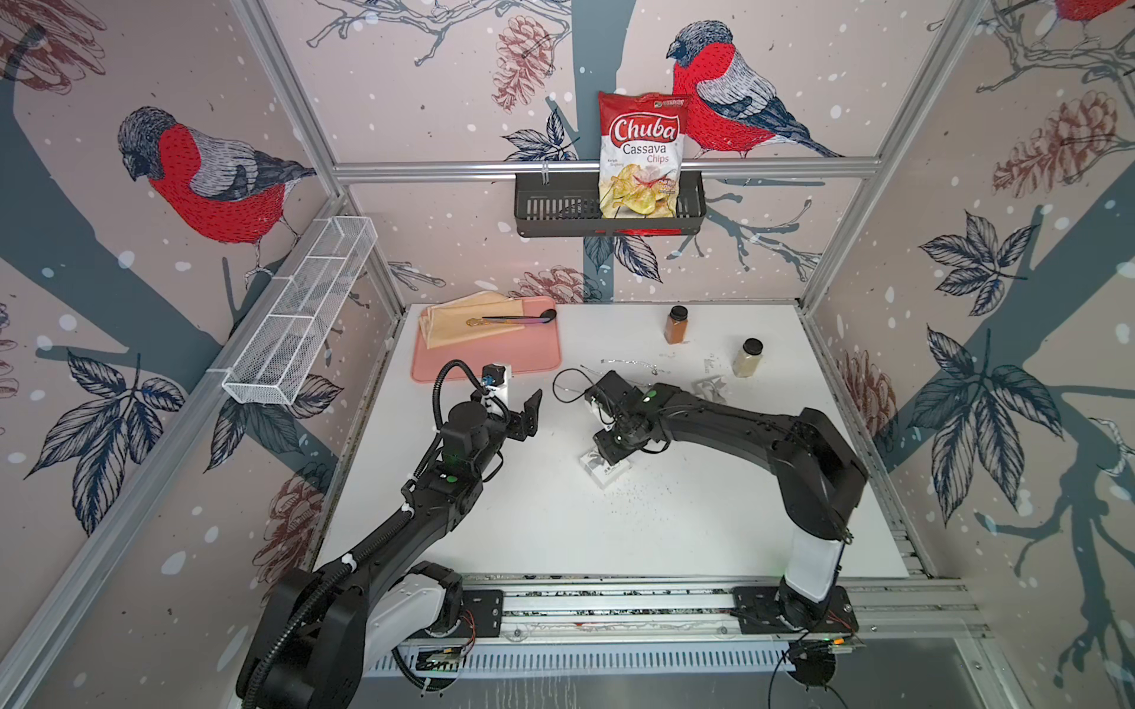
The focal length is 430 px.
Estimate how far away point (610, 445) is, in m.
0.797
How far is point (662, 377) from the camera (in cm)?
108.2
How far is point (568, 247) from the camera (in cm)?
113.2
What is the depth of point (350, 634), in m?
0.403
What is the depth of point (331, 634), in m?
0.406
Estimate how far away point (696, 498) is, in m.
0.886
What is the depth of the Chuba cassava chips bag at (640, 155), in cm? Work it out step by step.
Edge pixels: (600, 155), (681, 155)
Physical size ≈ 16.4 cm
Size in pixels = 681 − 600 = 81 px
Distance = focal length × physical size ÷ size in pixels = 430 × 16.4 ÷ 81 = 87.1 cm
